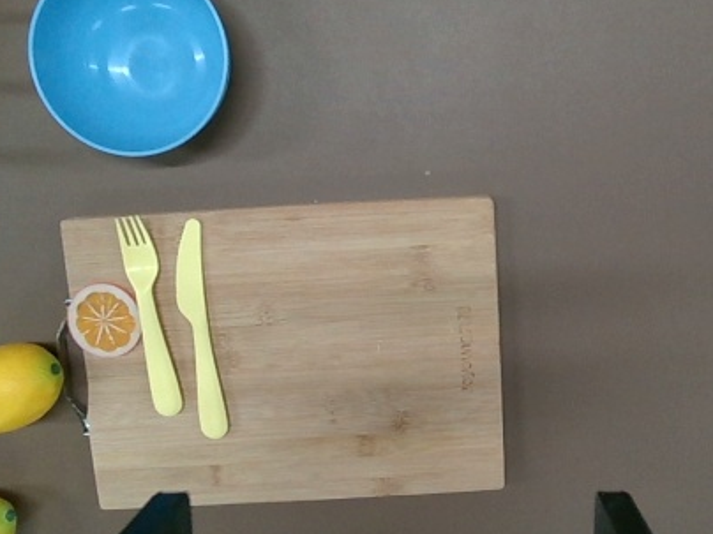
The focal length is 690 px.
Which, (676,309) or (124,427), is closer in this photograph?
(676,309)

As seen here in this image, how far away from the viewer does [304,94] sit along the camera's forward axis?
52.5 centimetres

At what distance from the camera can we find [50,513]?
60.4 centimetres

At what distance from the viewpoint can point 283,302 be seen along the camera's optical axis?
53.9 cm

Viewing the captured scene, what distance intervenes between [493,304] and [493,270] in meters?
0.03

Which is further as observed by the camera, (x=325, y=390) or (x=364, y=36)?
(x=325, y=390)

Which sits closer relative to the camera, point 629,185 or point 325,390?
point 629,185

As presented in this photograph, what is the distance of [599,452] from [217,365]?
1.037 ft

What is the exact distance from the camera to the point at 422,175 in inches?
20.69

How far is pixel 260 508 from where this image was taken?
58.4cm

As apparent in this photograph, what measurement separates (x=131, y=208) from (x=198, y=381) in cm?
14.4

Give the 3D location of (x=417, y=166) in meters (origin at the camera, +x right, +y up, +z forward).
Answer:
(0.048, 0.078, 0.525)

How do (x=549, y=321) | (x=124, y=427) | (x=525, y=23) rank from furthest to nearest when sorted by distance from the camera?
(x=124, y=427) → (x=549, y=321) → (x=525, y=23)

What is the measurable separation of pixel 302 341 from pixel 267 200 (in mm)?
113

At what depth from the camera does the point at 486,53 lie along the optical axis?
1.658 ft

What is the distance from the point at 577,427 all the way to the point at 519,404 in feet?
0.17

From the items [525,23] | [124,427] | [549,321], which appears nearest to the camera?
[525,23]

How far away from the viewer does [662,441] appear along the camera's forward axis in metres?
0.54

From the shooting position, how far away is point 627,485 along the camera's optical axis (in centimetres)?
55.0

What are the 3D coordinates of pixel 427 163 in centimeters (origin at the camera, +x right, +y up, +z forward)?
(5.6, 8.0, 52.4)

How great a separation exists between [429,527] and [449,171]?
0.30m

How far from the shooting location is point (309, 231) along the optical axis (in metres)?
0.53

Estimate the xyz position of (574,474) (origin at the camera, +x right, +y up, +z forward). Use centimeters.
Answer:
(18.1, -17.3, 55.3)
